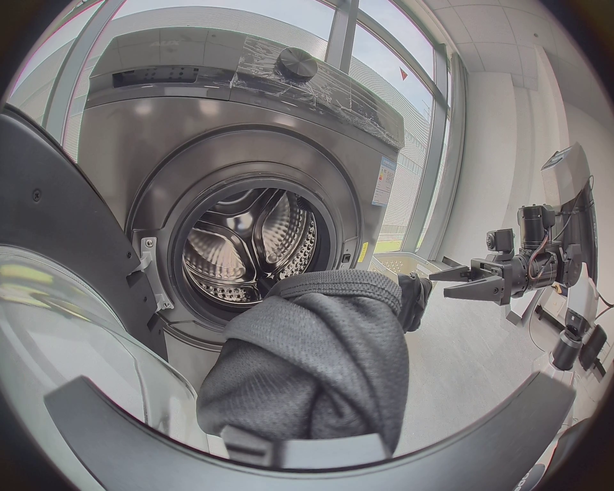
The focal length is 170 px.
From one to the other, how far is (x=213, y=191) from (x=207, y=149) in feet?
0.18

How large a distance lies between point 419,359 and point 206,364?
85.3cm

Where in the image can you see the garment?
(320,359)

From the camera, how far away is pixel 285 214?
611 mm

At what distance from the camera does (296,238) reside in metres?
0.67

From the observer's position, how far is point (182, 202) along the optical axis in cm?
18.6

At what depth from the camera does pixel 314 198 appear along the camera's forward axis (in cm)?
28.2

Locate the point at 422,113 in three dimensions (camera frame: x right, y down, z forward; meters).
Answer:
(1.201, -1.370, 1.209)

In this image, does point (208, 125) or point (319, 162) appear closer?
point (208, 125)

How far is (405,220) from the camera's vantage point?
5.610ft

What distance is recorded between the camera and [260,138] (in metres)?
0.20

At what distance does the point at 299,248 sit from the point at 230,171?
478 mm

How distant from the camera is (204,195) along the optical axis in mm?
197

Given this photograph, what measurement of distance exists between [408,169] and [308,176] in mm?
1632

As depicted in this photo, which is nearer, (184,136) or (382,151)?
(184,136)

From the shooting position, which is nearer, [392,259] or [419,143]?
[392,259]

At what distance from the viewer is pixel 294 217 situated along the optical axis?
635 mm

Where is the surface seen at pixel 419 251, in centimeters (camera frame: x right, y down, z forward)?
(137.2, 8.0, 179.0)
